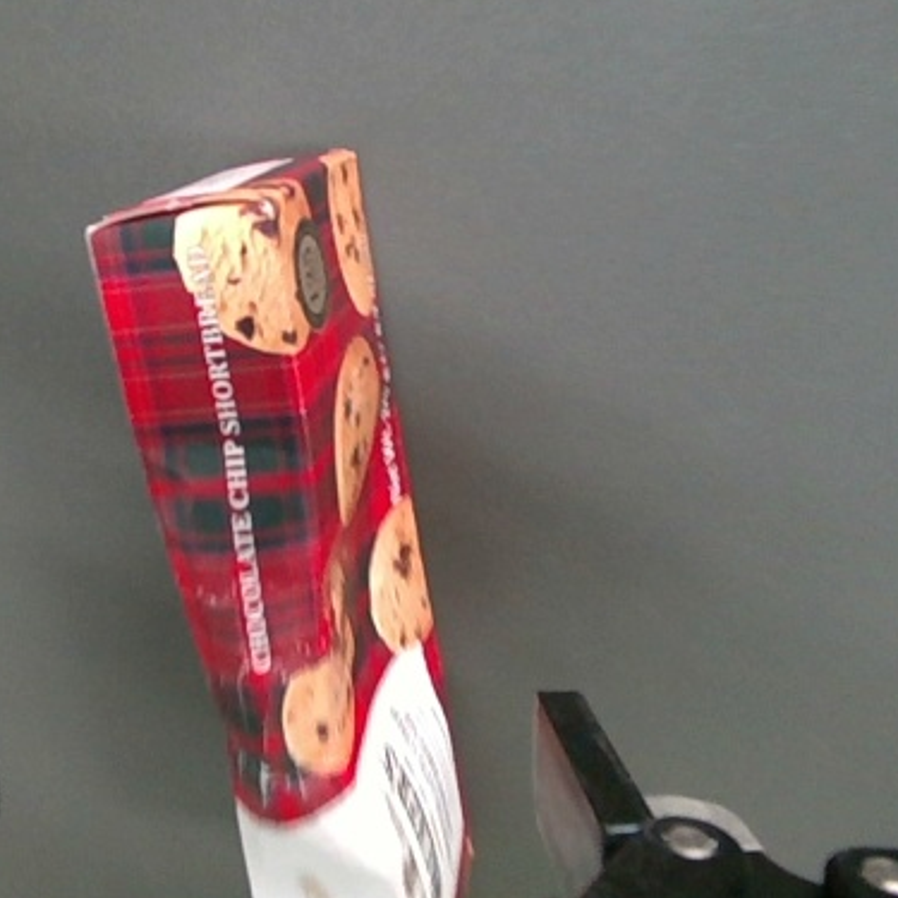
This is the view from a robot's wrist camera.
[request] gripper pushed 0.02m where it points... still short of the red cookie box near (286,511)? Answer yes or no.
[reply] yes
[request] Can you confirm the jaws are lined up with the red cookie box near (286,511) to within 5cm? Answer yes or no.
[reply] yes
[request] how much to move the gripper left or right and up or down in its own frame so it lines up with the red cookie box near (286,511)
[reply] right by 0.004m; up by 0.022m
